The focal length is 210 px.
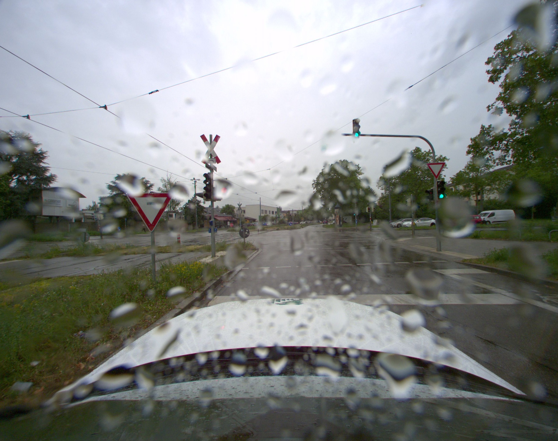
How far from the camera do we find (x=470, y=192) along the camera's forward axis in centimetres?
3924

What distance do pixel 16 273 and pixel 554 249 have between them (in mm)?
15181

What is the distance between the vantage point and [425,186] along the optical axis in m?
36.4

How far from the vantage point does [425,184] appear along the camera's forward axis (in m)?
36.4

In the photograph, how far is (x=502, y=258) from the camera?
6.53 m

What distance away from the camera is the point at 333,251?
9992 millimetres

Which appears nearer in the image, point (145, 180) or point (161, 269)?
point (161, 269)

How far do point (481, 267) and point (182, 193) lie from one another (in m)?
53.6

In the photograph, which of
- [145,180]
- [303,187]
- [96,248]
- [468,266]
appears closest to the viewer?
[468,266]

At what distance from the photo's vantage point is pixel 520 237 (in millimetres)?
10734

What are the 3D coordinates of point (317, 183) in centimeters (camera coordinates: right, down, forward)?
(874, -898, 5257)

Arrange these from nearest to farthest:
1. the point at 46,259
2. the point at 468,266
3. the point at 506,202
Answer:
1. the point at 468,266
2. the point at 46,259
3. the point at 506,202

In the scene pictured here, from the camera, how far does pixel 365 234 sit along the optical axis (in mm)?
19404

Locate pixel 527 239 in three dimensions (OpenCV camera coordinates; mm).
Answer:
(12160, 1009, 10386)

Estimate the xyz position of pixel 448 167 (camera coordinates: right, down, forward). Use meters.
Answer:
(28.76, -8.82, 36.21)

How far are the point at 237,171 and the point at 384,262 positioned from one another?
6.91m

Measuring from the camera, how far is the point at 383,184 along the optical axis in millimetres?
40555

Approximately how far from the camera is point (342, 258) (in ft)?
26.0

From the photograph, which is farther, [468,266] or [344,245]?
[344,245]

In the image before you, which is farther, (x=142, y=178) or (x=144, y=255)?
(x=142, y=178)

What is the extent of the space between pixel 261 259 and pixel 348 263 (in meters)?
3.30

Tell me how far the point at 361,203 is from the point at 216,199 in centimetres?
4879

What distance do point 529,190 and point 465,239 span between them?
4423cm
